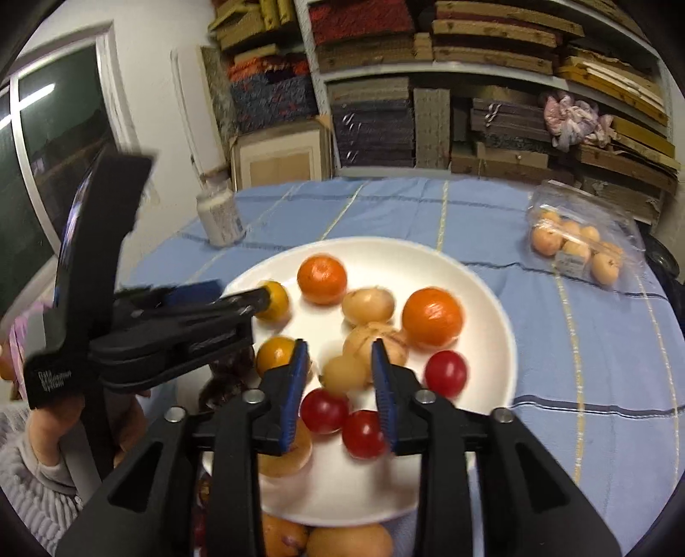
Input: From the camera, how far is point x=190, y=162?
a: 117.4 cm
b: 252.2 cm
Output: a
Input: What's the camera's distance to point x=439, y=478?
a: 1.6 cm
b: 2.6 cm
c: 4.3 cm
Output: c
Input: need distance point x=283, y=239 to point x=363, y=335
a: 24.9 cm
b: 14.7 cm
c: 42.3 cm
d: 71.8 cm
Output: a
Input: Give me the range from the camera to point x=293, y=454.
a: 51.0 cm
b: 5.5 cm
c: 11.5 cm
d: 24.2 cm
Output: c
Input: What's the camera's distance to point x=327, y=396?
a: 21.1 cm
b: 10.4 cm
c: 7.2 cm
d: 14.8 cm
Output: d
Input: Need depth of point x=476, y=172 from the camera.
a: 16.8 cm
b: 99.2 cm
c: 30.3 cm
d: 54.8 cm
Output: b
